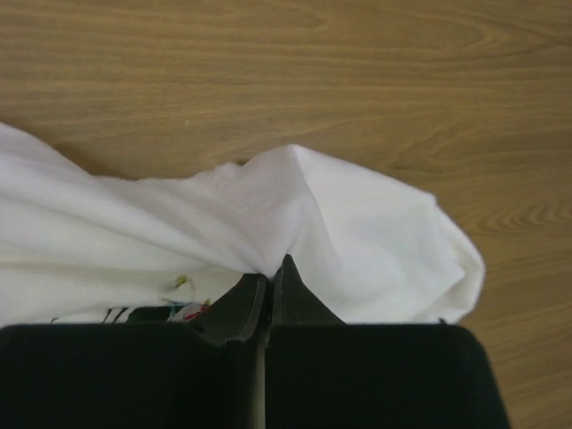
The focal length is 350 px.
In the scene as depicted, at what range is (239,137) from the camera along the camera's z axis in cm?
23.3

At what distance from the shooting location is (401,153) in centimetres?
27.4

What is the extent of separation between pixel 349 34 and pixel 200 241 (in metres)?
0.191

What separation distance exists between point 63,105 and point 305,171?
0.472 ft

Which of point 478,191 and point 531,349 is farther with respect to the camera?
point 531,349

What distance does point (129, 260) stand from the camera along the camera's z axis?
0.579 feet

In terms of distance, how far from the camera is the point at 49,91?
19.7cm

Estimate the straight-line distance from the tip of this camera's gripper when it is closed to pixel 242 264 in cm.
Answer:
1.8

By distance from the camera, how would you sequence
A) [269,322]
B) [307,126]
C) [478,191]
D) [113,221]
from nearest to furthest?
[269,322] → [113,221] → [307,126] → [478,191]

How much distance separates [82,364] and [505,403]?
394mm

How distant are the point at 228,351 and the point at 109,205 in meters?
0.142

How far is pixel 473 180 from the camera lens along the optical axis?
29.9 cm

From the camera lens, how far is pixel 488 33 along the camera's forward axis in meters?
0.300

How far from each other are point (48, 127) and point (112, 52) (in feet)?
0.188

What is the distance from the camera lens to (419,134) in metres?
0.279

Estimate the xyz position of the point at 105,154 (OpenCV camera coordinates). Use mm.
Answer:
(-108, -37, 207)

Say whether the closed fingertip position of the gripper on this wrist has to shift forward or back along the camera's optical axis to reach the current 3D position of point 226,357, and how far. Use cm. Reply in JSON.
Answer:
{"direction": "back", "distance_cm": 10.3}

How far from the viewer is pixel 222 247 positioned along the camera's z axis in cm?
17.0

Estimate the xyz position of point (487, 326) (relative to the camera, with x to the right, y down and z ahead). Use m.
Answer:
(0.177, 0.098, 0.309)

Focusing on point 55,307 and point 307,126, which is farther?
point 307,126

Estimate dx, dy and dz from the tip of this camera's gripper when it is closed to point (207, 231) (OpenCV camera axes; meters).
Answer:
(-0.035, -0.012, 0.029)

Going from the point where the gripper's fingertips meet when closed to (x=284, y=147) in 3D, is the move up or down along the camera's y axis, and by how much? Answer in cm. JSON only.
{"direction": "up", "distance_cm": 6.3}

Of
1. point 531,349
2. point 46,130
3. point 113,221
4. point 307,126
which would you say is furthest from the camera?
point 531,349

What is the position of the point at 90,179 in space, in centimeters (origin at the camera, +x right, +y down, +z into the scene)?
(-9.6, -1.8, 17.0)

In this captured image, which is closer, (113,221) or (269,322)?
(269,322)

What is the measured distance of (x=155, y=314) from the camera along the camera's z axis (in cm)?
17.4

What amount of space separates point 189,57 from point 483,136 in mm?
247
